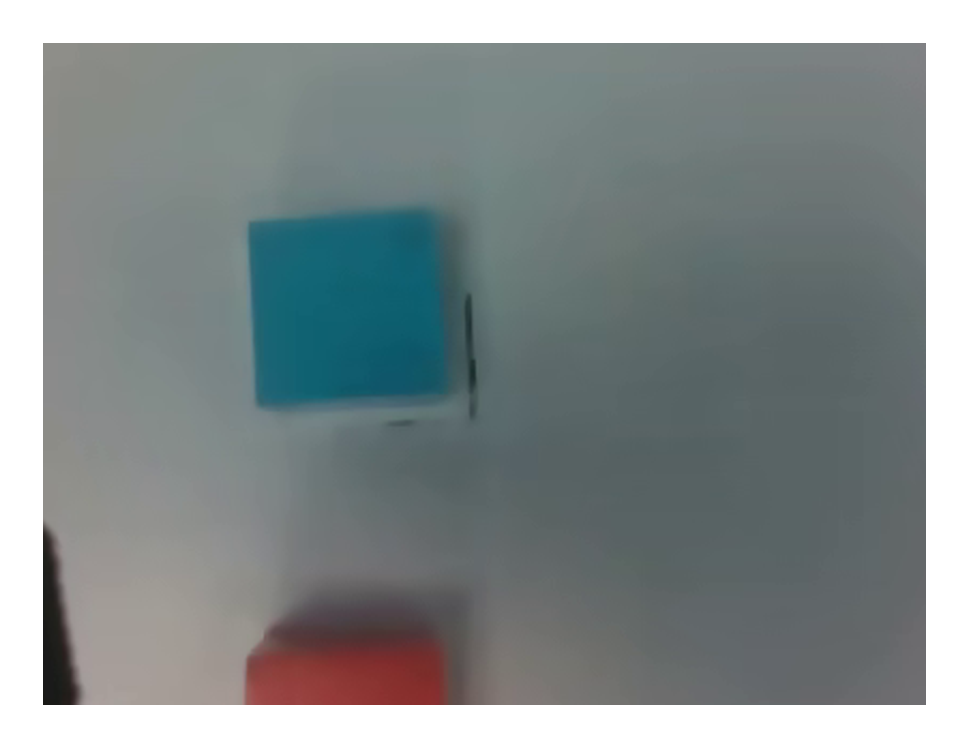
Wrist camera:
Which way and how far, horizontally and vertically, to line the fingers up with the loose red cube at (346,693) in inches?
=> left: 1.0, down: 4.2
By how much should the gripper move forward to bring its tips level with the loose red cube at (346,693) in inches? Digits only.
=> 4.1
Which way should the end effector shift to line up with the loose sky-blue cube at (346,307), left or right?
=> left
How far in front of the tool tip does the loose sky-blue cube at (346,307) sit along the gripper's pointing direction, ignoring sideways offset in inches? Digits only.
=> 5.8
